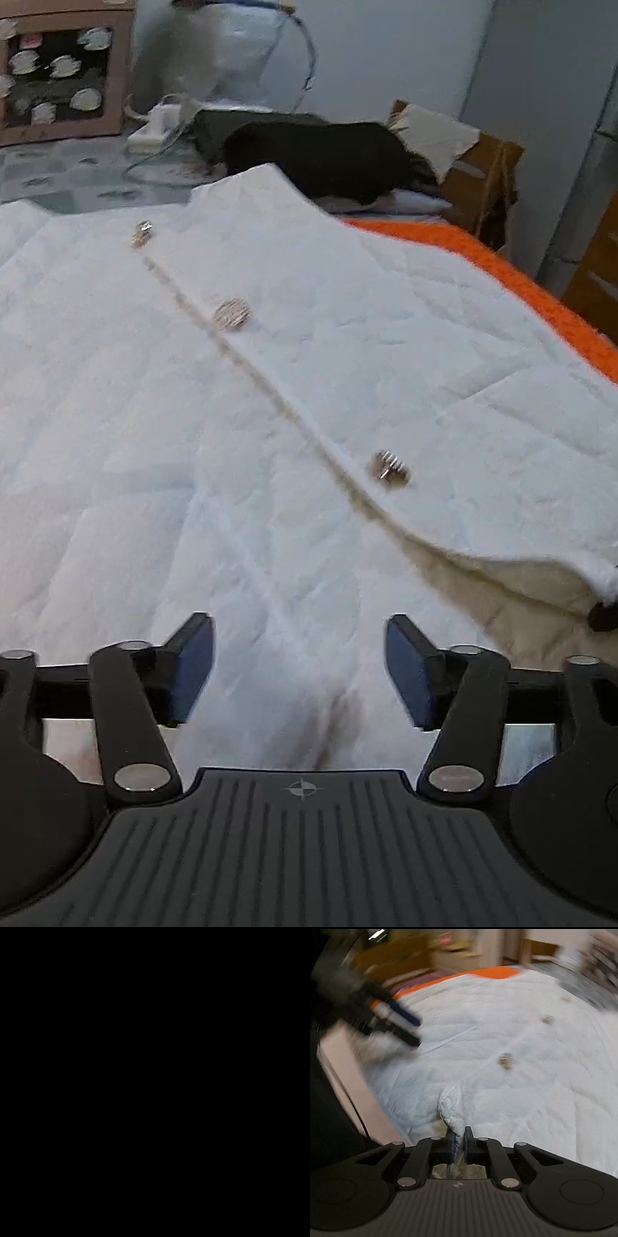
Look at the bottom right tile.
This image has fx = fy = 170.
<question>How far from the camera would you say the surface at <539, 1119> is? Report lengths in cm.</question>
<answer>20.1 cm</answer>
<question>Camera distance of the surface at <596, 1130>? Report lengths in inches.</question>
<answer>7.4 in</answer>
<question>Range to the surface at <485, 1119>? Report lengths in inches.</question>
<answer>7.8 in</answer>
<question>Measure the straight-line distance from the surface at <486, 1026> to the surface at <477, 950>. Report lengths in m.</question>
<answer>3.019 m</answer>
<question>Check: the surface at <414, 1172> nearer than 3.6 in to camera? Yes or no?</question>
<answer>yes</answer>
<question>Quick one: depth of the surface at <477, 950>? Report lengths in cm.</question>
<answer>238.6 cm</answer>
